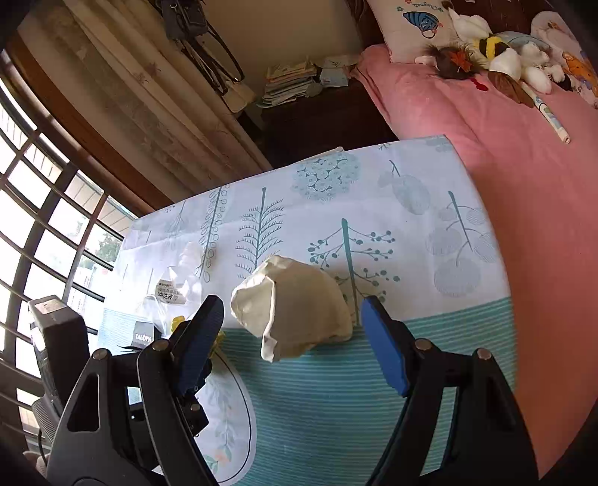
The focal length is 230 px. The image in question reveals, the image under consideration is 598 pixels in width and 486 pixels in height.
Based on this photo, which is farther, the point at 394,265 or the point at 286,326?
the point at 394,265

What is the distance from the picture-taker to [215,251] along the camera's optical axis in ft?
0.941

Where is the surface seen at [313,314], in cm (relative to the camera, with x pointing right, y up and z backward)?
(1.5, -5.9, -16.0)

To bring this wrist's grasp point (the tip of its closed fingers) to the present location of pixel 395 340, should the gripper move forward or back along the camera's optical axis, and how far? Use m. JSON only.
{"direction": "back", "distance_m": 0.051}

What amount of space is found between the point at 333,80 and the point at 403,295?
0.857m

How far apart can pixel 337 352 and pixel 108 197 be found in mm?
874

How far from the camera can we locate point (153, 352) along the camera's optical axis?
65 millimetres

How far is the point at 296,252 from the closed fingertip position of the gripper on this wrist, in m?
0.107

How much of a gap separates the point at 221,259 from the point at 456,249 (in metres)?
0.258

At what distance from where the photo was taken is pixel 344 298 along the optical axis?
0.190 metres

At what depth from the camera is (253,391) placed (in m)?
0.175

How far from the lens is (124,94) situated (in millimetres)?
497

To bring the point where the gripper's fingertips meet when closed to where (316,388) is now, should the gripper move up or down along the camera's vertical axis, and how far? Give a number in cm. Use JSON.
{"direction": "down", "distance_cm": 9.1}

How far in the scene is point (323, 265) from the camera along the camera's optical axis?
214 mm

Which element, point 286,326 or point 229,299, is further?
point 229,299

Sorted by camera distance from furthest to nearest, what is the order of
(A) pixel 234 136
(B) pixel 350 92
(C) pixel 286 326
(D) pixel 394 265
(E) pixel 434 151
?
(A) pixel 234 136
(B) pixel 350 92
(E) pixel 434 151
(D) pixel 394 265
(C) pixel 286 326

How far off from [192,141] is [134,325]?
68.3 centimetres

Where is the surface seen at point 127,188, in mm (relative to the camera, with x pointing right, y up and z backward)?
(-583, 157, -642)

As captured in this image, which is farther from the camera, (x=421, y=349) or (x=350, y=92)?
(x=350, y=92)

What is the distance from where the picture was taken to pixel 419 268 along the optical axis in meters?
0.173

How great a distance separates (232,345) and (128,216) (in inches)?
30.80

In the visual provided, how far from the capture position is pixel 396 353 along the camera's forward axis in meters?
0.072

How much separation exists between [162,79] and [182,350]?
86.5 centimetres

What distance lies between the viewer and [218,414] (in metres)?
0.171

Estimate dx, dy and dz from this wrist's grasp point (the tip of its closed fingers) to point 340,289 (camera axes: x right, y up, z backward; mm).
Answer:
(41, -13, -66)

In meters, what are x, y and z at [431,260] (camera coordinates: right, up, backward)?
(0.119, -0.023, -0.171)

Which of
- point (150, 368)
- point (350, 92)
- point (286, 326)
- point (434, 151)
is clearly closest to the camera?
point (150, 368)
